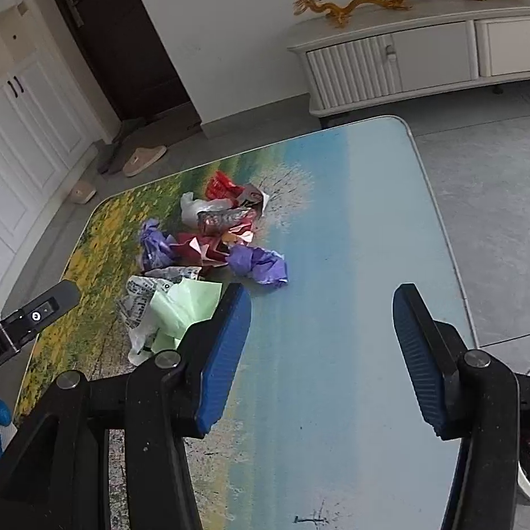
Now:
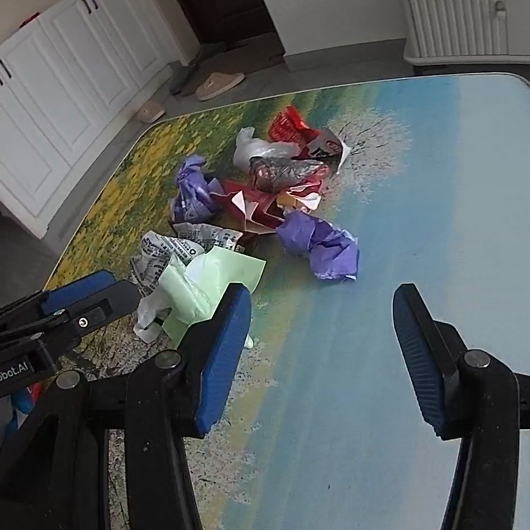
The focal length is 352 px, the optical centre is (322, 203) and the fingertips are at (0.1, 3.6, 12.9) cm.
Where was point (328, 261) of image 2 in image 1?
[265, 272]
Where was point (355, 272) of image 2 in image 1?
[286, 277]
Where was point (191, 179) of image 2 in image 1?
[154, 236]
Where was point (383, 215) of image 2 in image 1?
[300, 239]
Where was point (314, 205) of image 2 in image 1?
[249, 239]
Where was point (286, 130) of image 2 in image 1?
[218, 190]
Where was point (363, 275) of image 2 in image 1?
[292, 279]
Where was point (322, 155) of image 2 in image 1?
[249, 204]
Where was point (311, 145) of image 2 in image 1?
[239, 198]
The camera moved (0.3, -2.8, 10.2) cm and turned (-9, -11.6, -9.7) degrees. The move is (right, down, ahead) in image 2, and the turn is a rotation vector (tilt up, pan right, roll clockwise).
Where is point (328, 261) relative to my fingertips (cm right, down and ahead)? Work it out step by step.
In image 1: (265, 272)
Lens distortion: small
Without the rotation = (265, 272) rotated by (9, 11.6, 9.7) degrees = (331, 211)
Disparity in y = 211 - 261 = -50 px
Pixels from centre = 211 - 203 = 8 px
Depth = (focal length * move down - pixels from centre * move ahead) / disparity = (352 * (-2.8) - 8 * 10.2) / (-50) = (-985.6 - 81.6) / (-50) = -1067.2 / (-50) = 21.3 cm
Right of the camera = (x - centre x) * depth / focal length = (328 - 322) * 21.3 / 352 = 0.4 cm
Down from the camera = (y - centre y) * depth / focal length = (261 - 203) * 21.3 / 352 = 3.5 cm
Offset = (right, down, depth) - fingertips = (0.4, 3.5, 21.3) - (0.1, 3.6, 12.9) = (0.3, -0.1, 8.4) cm
Would closing now pinch that exact spot? no
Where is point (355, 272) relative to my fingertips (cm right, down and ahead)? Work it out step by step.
In image 1: (286, 277)
Lens distortion: small
Without the rotation = (286, 277) rotated by (9, 11.6, 9.7) degrees = (350, 220)
Disparity in y = 220 - 272 = -52 px
Pixels from centre = 220 - 203 = 17 px
Depth = (focal length * move down - pixels from centre * move ahead) / disparity = (352 * (-2.8) - 17 * 10.2) / (-52) = (-985.6 - 173.4) / (-52) = -1159 / (-52) = 22.3 cm
Right of the camera = (x - centre x) * depth / focal length = (355 - 322) * 22.3 / 352 = 2.1 cm
Down from the camera = (y - centre y) * depth / focal length = (272 - 203) * 22.3 / 352 = 4.4 cm
Offset = (right, down, depth) - fingertips = (2.1, 4.4, 22.3) - (0.1, 3.6, 12.9) = (2.0, 0.8, 9.4) cm
Would closing now pinch that exact spot? no
